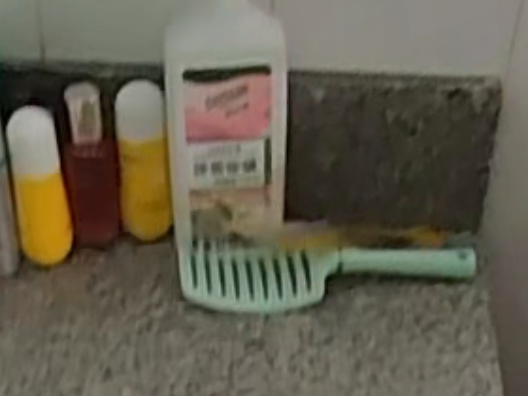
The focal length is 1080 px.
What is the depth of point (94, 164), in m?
0.922
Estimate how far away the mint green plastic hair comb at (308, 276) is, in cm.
93.5
